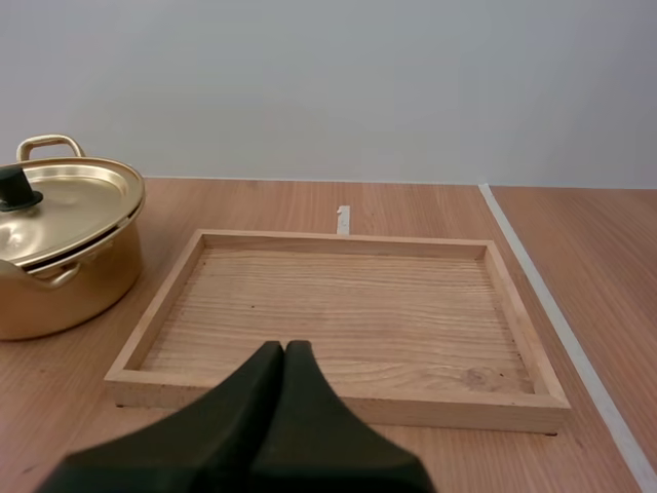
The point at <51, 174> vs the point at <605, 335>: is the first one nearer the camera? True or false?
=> false
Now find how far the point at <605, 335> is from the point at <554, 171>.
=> 0.241 metres
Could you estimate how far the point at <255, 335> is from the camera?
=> 0.274 metres
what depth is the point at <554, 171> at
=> 0.459 metres
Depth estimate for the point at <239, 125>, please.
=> 0.448 metres
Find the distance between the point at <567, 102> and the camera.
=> 0.414 metres
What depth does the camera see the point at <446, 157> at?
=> 0.457 metres
